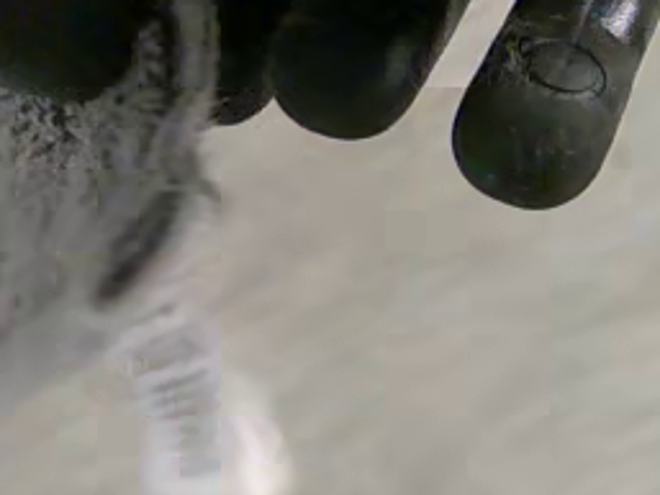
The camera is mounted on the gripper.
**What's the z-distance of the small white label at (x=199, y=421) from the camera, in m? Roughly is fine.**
About 0.59 m

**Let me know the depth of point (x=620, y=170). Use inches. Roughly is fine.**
About 24 in

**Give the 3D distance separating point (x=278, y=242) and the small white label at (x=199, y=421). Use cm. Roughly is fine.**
About 11 cm

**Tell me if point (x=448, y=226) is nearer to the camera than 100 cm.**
Yes

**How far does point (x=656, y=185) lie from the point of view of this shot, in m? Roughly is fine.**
About 0.62 m

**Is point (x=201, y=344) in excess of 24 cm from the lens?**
Yes

